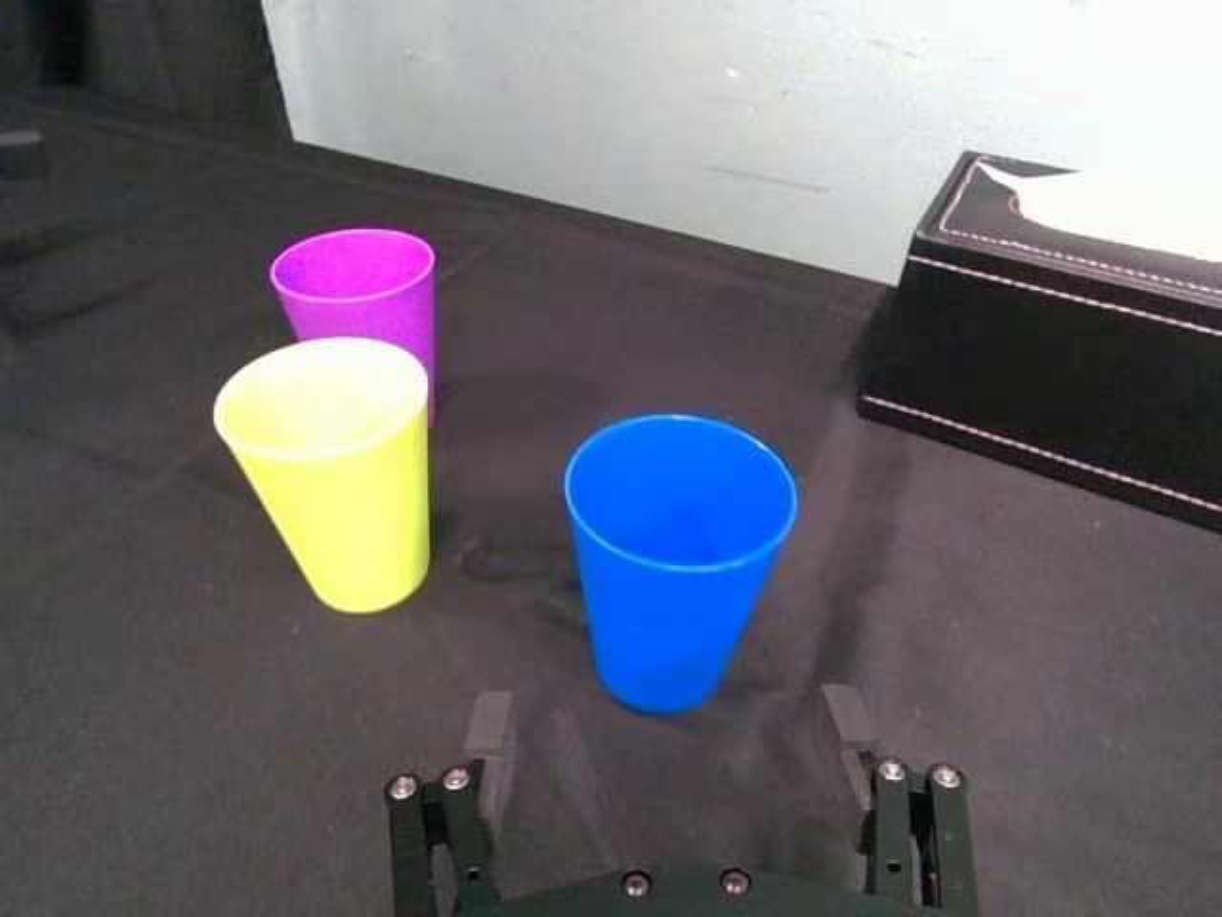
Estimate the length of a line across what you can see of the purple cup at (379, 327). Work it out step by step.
Actual span ≈ 5.5 cm
Edge pixels: (293, 327), (434, 327)
Span in pixels = 434 - 293 = 141 px
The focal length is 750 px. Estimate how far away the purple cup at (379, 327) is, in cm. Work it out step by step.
Depth = focal length × actual span / span in pixels = 750 × 5.5 / 141 = 29.3 cm
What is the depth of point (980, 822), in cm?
22.3
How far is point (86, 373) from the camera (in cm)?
37.8
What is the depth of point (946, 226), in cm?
31.6
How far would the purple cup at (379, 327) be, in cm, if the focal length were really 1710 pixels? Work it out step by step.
Depth = focal length × actual span / span in pixels = 1710 × 5.5 / 141 = 66.7 cm
